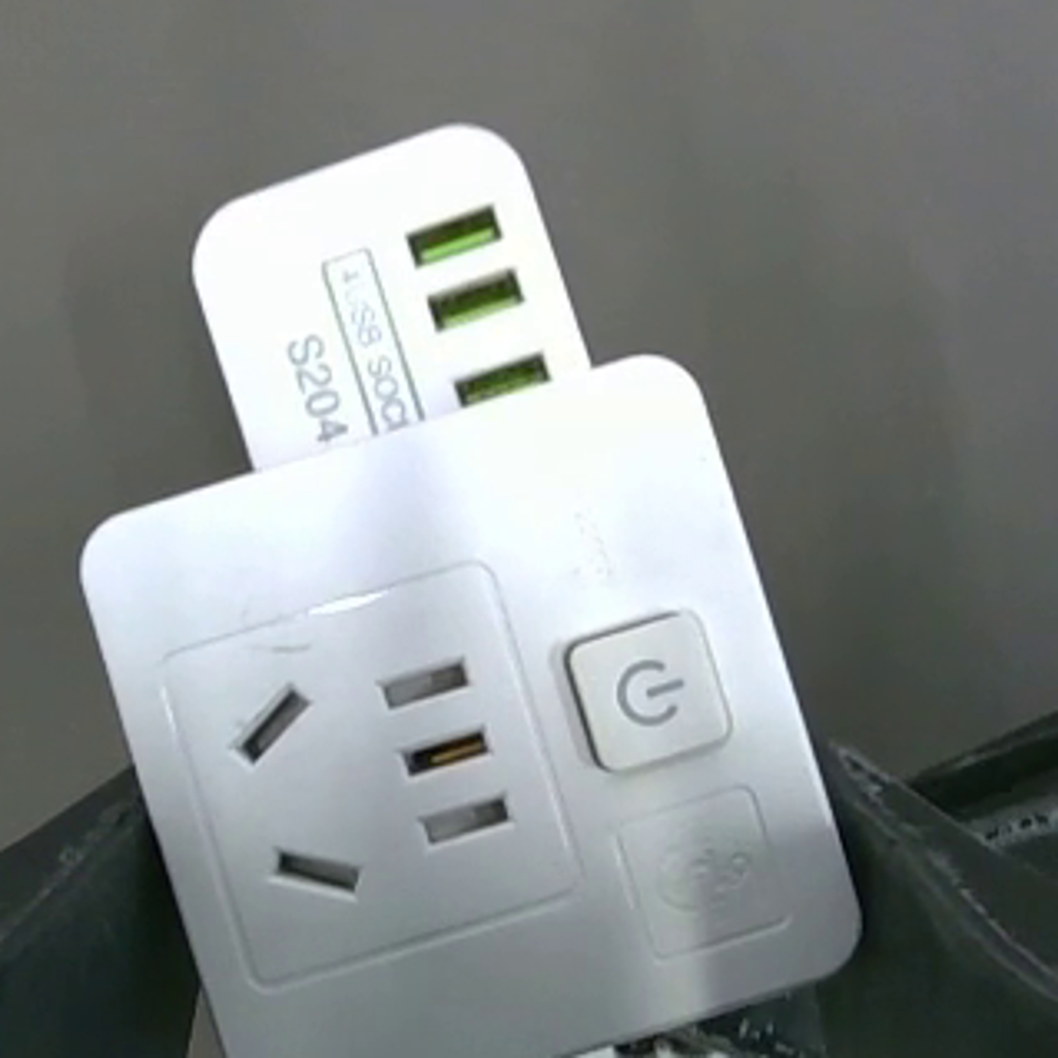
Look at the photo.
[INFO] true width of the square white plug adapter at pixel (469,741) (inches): 2.3
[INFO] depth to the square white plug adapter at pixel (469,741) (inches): 4.7
